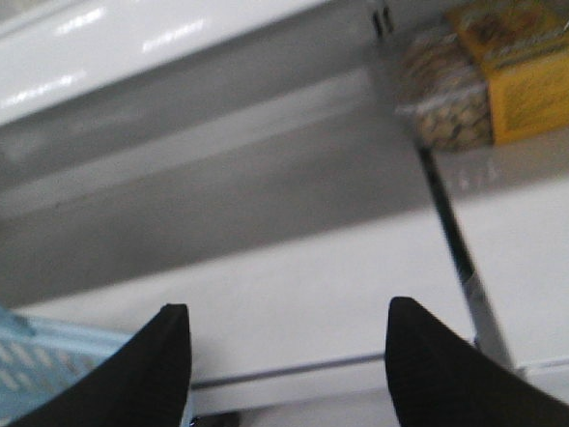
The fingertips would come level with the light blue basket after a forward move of 20.2 centimeters.
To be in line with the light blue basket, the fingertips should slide 19.0 centimeters left.
